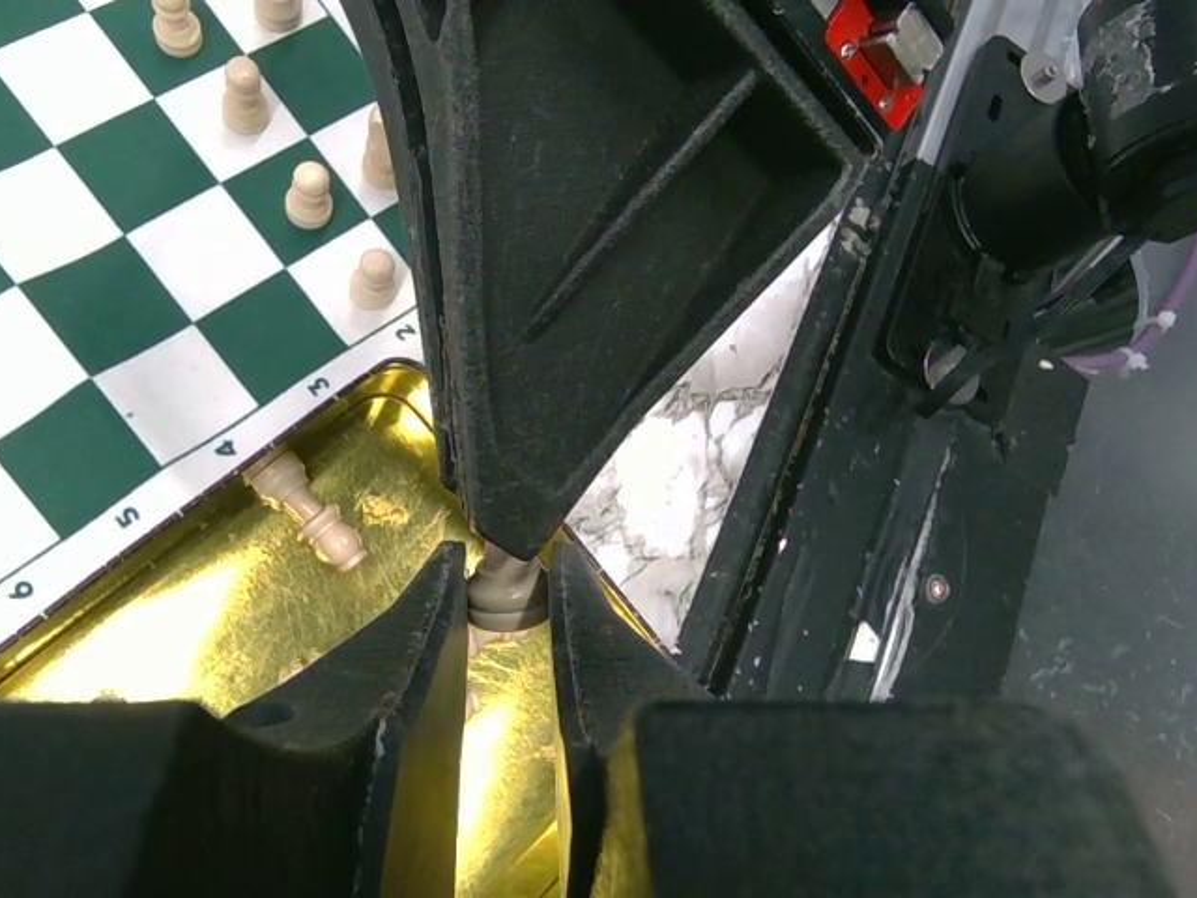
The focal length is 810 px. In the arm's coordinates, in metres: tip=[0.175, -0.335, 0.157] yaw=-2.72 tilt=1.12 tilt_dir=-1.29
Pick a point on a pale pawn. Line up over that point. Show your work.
Pale pawn: at (176, 38)
Spot straight below the gripper: (410, 601)
Offset right in the picture: about -0.092 m
Offset up in the picture: about 0.194 m
Picture right, in the arm's axes = (cos(yaw), sin(yaw)) = (cos(-2.72), sin(-2.72)) = (-0.912, -0.409)
Picture up, in the arm's axes = (-sin(yaw), cos(yaw)) = (0.409, -0.912)
Move = offset right * picture right + offset up * picture up = -0.092 * (-0.912, -0.409) + 0.194 * (0.409, -0.912) = (0.163, -0.139) m
Goal = tip + move = (0.175, -0.335) + (0.163, -0.139) = (0.338, -0.474) m
Distance to move = sqrt(0.163^2 + (-0.139)^2) = 0.214 m
Lined up to begin with (within 0.02 m)? 0.214 >= 0.02, so no
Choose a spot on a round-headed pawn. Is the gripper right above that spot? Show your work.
Round-headed pawn: at (307, 201)
Spot straight below the gripper: (410, 601)
Offset right in the picture: about -0.043 m
Offset up in the picture: about 0.132 m
Picture right, in the arm's axes = (cos(yaw), sin(yaw)) = (cos(-2.72), sin(-2.72)) = (-0.912, -0.409)
Picture up, in the arm's axes = (-sin(yaw), cos(yaw)) = (0.409, -0.912)
Move = offset right * picture right + offset up * picture up = -0.043 * (-0.912, -0.409) + 0.132 * (0.409, -0.912) = (0.093, -0.103) m
Goal = tip + move = (0.175, -0.335) + (0.093, -0.103) = (0.268, -0.438) m
Distance to move = sqrt(0.093^2 + (-0.103)^2) = 0.139 m
Lined up (within 0.02 m)? 0.139 >= 0.02, so no
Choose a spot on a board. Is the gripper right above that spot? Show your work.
Board: at (55, 318)
Spot straight below the gripper: (410, 601)
Offset right in the picture: about -0.118 m
Offset up in the picture: about 0.088 m
Picture right, in the arm's axes = (cos(yaw), sin(yaw)) = (cos(-2.72), sin(-2.72)) = (-0.912, -0.409)
Picture up, in the arm's axes = (-sin(yaw), cos(yaw)) = (0.409, -0.912)
Move = offset right * picture right + offset up * picture up = -0.118 * (-0.912, -0.409) + 0.088 * (0.409, -0.912) = (0.144, -0.032) m
Goal = tip + move = (0.175, -0.335) + (0.144, -0.032) = (0.319, -0.367) m
Distance to move = sqrt(0.144^2 + (-0.032)^2) = 0.148 m
Lined up (within 0.02 m)? 0.148 >= 0.02, so no
